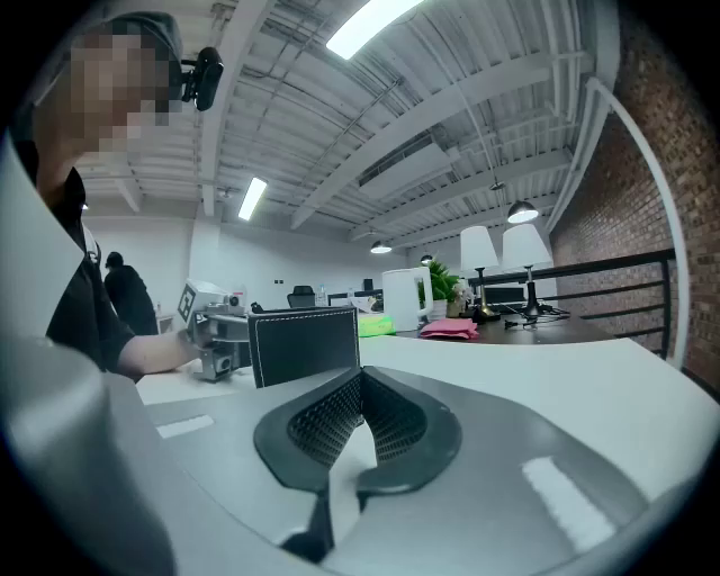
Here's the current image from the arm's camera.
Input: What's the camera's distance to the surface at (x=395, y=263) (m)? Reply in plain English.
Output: The distance from the camera to the surface at (x=395, y=263) is 5.406 metres.
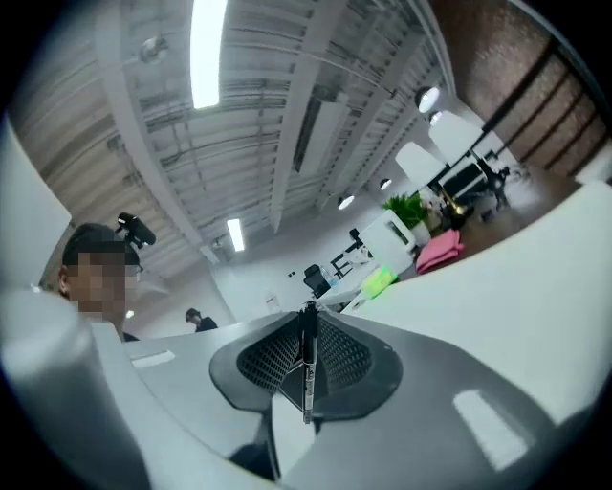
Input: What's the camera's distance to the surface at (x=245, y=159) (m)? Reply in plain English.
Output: The distance from the camera to the surface at (x=245, y=159) is 2.034 metres.
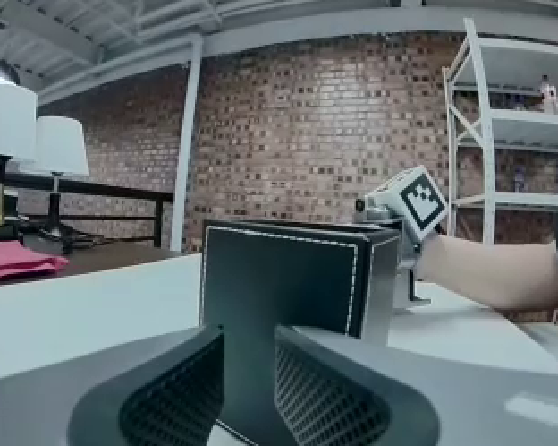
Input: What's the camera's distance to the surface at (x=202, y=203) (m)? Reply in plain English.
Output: The distance from the camera to the surface at (x=202, y=203) is 2.369 metres.
